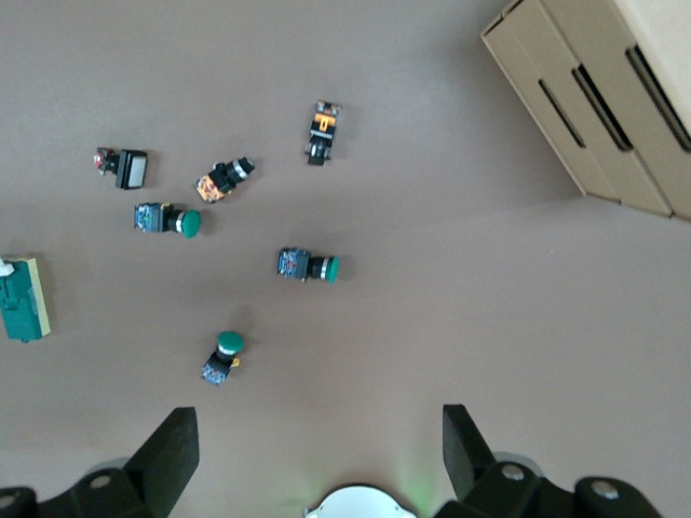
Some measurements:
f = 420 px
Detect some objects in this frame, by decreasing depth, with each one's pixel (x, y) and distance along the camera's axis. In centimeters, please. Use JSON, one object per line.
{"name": "small toy figure", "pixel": [224, 358], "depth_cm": 60.8}
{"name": "small toy figure", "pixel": [23, 308], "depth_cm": 59.1}
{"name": "small toy figure", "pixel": [299, 263], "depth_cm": 55.3}
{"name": "small toy figure", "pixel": [148, 217], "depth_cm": 54.6}
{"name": "small toy figure", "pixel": [214, 186], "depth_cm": 53.2}
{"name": "small toy figure", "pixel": [130, 166], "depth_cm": 52.8}
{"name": "small toy figure", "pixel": [323, 125], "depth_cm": 49.8}
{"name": "beige drawer cabinet", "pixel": [607, 83], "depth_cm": 32.6}

